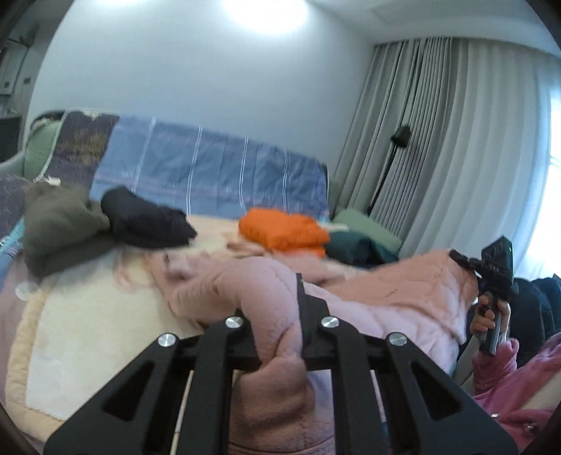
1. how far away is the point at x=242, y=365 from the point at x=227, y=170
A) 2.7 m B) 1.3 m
B
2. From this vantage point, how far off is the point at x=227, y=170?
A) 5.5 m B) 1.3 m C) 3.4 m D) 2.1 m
B
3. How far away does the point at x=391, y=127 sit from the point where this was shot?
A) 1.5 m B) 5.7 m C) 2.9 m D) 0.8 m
A
